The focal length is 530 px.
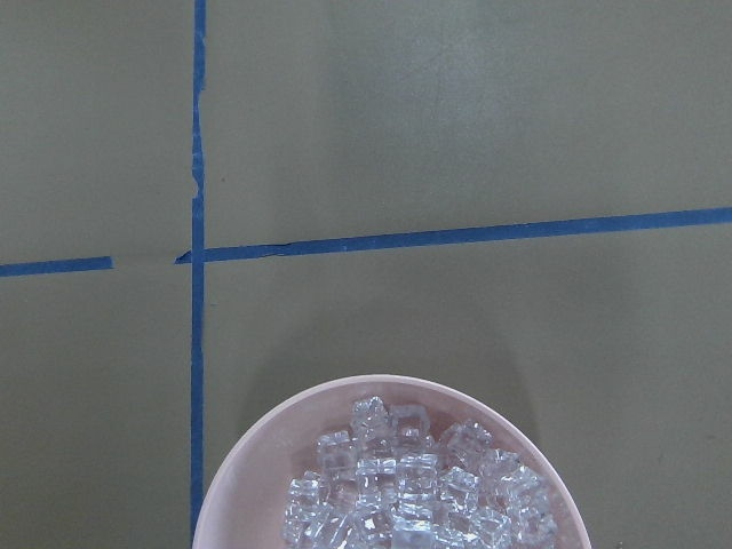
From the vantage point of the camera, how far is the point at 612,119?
36.6 centimetres

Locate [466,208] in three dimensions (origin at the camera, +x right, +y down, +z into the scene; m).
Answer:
(0.070, -0.046, 0.376)

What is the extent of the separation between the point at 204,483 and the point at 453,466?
186 millimetres

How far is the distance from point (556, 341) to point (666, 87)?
191 millimetres

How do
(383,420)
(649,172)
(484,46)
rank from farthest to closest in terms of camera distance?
(484,46), (649,172), (383,420)

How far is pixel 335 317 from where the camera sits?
0.382 metres

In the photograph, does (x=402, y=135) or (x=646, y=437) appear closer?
(x=646, y=437)

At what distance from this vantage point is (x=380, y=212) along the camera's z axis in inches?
15.20

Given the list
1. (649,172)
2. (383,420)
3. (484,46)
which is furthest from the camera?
(484,46)

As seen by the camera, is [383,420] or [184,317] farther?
[184,317]

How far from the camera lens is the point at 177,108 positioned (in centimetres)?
42.4

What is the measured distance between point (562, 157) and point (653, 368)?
15.4cm

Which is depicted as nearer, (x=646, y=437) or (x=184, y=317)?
(x=646, y=437)

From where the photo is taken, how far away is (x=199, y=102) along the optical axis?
16.58 inches

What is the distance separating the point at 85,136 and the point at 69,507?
11.50 inches

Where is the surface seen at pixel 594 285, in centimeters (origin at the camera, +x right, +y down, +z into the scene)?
(15.2, 0.8, 35.6)

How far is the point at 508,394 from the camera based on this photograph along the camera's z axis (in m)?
0.356

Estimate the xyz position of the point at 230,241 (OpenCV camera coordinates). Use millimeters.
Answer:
(-104, -24, 403)

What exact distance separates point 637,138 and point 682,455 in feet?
0.690

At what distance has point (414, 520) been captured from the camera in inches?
12.34

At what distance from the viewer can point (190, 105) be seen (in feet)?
1.385

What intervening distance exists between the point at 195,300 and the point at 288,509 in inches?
6.62

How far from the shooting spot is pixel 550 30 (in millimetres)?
381
